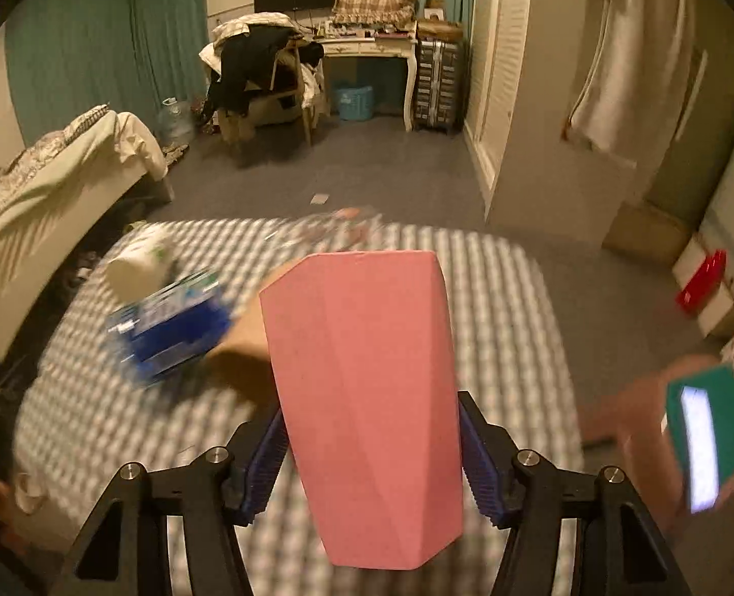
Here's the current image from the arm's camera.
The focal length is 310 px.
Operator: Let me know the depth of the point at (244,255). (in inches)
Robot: 13.1 in.
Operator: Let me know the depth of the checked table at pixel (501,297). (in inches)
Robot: 11.5 in.
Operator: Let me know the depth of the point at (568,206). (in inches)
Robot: 42.7 in.
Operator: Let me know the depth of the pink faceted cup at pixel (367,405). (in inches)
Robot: 3.2 in.
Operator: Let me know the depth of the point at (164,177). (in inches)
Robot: 52.8 in.
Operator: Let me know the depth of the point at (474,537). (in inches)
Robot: 6.0 in.
